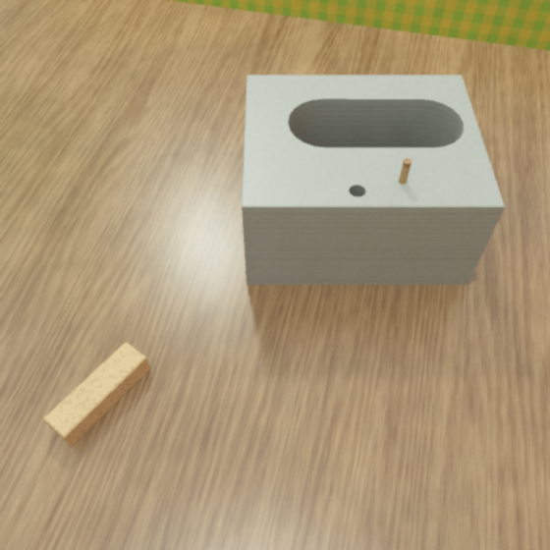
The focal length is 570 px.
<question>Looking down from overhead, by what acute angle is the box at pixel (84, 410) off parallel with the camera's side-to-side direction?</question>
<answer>52°</answer>
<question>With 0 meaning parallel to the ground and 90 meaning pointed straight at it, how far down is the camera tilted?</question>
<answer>54°</answer>
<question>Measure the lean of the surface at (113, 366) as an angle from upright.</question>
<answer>90°</answer>
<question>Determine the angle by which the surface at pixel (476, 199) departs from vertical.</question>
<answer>90°</answer>
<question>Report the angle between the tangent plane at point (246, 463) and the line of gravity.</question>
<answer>90°</answer>
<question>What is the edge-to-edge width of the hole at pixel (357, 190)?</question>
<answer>1.0 cm</answer>
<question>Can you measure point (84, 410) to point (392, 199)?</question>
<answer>20.1 cm</answer>
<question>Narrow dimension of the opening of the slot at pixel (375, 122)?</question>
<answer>4.7 cm</answer>
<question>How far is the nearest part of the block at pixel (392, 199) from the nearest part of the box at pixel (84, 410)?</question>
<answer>8.1 cm</answer>
